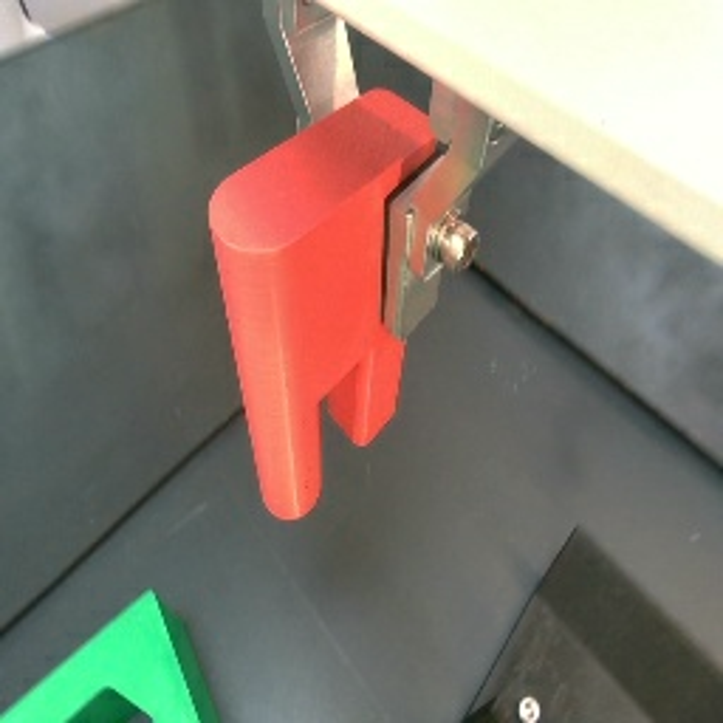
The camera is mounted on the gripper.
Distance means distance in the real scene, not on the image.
I'm wondering how far the point at (546, 190) is from the point at (255, 569).
Answer:
A string stretched from the point at (255, 569) to the point at (546, 190) would measure 0.314 m.
Please report the distance between the lens and the point at (408, 258).
Answer:
The estimated depth of the point at (408, 258) from the camera is 0.123 m.
How far back from the lens is the point at (148, 323)?
Answer:
The range from the camera to the point at (148, 323) is 0.290 m.
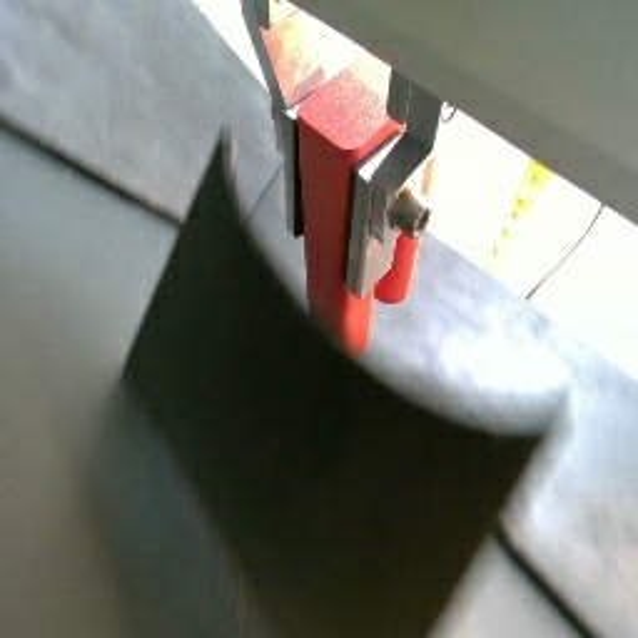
I'm wondering how far the point at (46, 337) is from the point at (93, 372).
Answer:
A string stretched from the point at (93, 372) to the point at (46, 337) would measure 0.017 m.
Please report the distance between the lens and the point at (46, 337).
Answer:
The estimated depth of the point at (46, 337) from the camera is 0.129 m.
How far back from the lens is the point at (255, 28)?
Answer:
The range from the camera to the point at (255, 28) is 0.113 m.
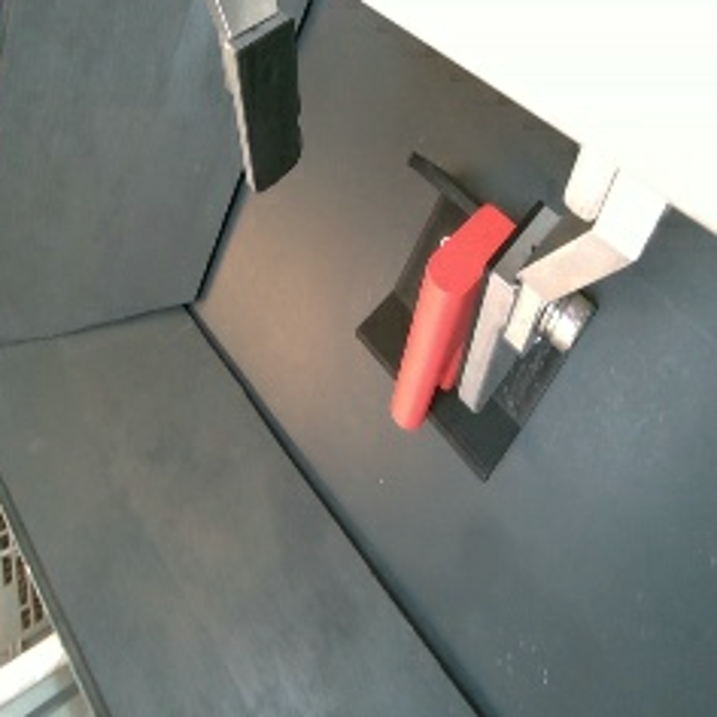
I'm wondering how far the point at (487, 715) is from the point at (469, 448).
Answer:
A string stretched from the point at (469, 448) to the point at (487, 715) would measure 0.165 m.
Please report the distance between the lens and the point at (487, 715).
Answer:
The estimated depth of the point at (487, 715) from the camera is 0.360 m.
How far back from the lens is the point at (329, 16)?
Answer:
The range from the camera to the point at (329, 16) is 0.381 m.
